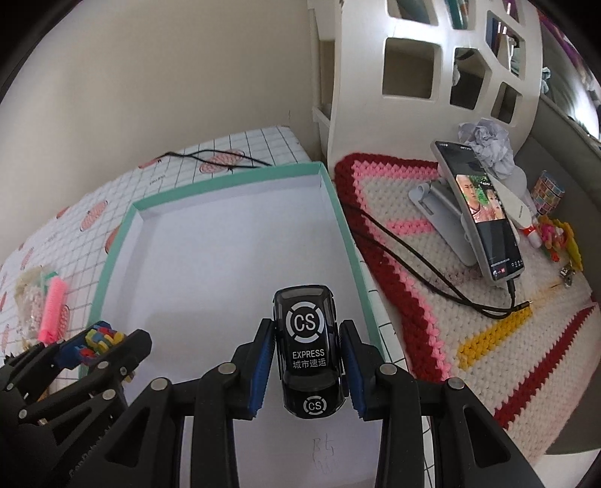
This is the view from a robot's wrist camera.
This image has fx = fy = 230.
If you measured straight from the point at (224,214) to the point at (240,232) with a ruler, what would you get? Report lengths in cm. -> 3.5 centimeters.
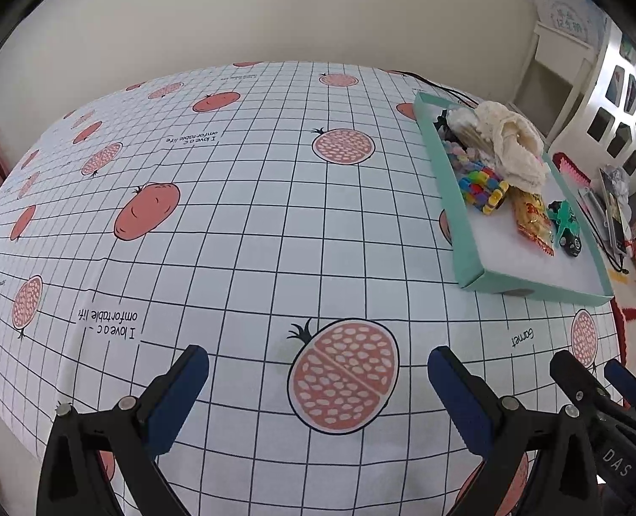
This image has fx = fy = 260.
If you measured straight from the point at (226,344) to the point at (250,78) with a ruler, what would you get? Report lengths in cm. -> 41.5 centimeters.
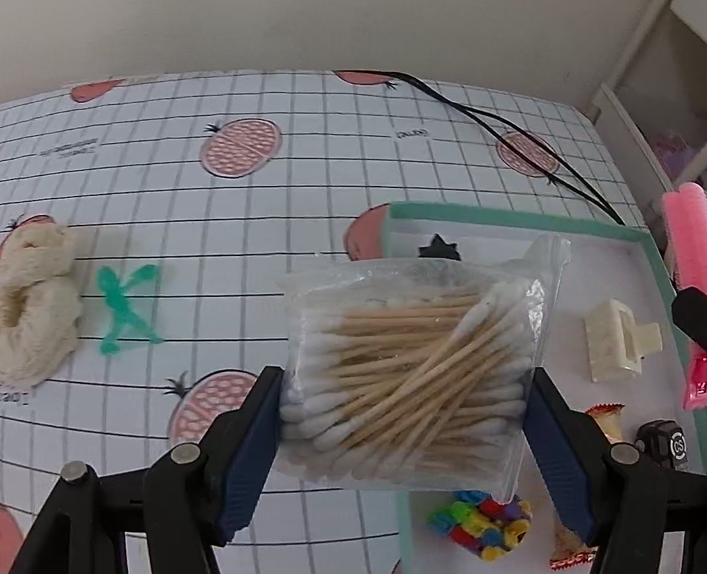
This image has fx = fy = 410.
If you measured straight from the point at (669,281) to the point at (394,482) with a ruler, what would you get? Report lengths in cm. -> 28.3 centimeters.
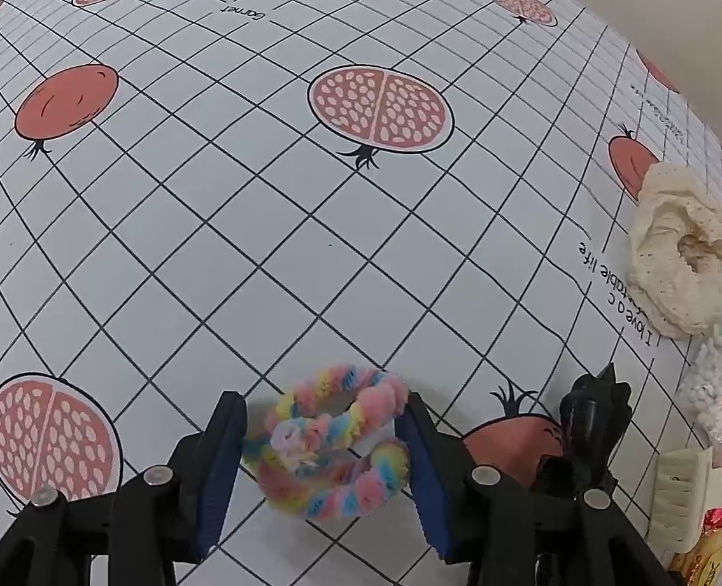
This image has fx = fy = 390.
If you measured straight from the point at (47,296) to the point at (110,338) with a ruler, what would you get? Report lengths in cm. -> 3.8 centimeters.
